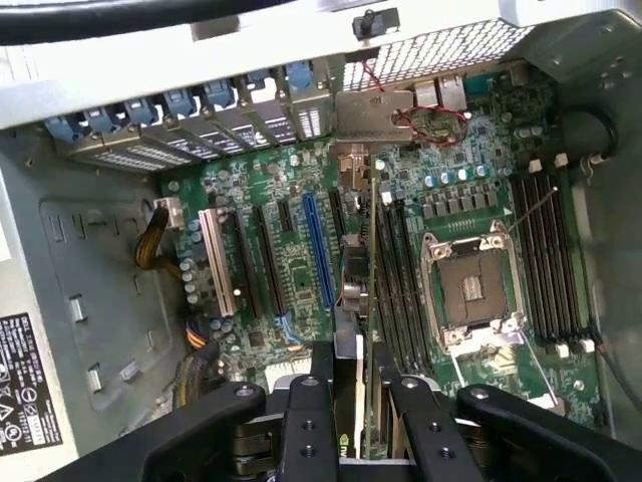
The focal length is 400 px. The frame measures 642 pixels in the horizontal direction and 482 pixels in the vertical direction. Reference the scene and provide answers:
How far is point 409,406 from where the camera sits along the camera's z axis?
3.76 inches

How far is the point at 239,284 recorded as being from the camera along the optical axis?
322 mm

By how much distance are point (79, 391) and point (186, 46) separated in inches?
6.70

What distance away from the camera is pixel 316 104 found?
214 mm

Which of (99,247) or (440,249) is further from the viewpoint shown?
(440,249)

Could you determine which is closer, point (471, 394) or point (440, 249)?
point (471, 394)

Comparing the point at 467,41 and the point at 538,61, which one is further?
the point at 538,61

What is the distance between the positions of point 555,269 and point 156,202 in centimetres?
31.5

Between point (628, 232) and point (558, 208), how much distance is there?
0.054 metres

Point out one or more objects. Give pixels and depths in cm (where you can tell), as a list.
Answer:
- CPU socket (471, 286): 31.8 cm
- card (367, 351)

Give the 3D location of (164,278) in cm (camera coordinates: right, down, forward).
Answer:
(-12.3, 2.6, 30.9)

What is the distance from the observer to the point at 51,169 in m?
0.203

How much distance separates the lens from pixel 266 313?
1.066ft

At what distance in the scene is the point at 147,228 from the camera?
25.6 centimetres

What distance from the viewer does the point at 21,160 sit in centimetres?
18.4

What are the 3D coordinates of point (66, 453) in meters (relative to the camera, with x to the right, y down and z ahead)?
(-0.120, 0.098, 0.185)

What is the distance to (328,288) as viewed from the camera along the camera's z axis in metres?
0.316

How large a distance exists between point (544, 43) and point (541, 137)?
9.2 cm
